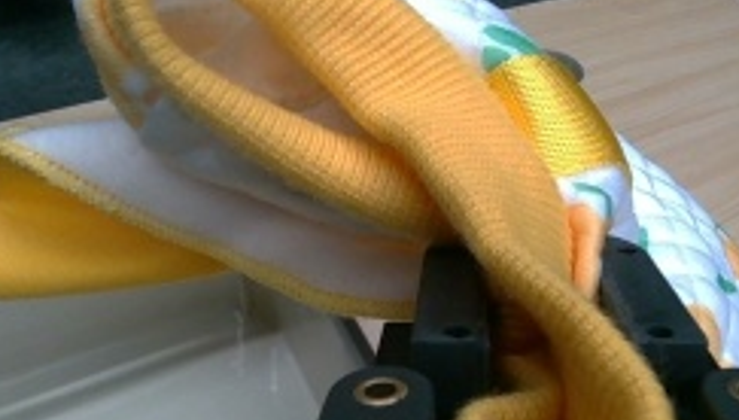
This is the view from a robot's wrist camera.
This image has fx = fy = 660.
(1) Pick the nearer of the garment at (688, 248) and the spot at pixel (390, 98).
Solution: The spot at pixel (390, 98) is closest.
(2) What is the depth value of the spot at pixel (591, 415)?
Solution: About 72 millimeters.
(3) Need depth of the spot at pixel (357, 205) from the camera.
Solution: Maybe 97 millimeters.
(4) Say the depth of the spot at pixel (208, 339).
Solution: Depth: 317 millimeters.
